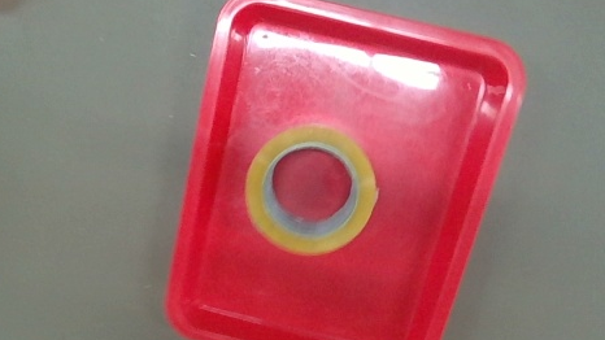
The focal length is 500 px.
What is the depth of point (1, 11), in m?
0.47
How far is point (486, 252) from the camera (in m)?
0.48
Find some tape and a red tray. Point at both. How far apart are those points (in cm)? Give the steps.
Tape: pixel (294, 234), depth ≈ 46.9 cm
Red tray: pixel (331, 100), depth ≈ 45.9 cm
Difference across the image ≈ 12.7 cm
Depth difference = 46.9 − 45.9 = 1.0 cm
Total distance = √(difference across the image² + depth difference²) = √(12.7² + 1.0²) = 12.7 cm
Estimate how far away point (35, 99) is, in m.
0.49
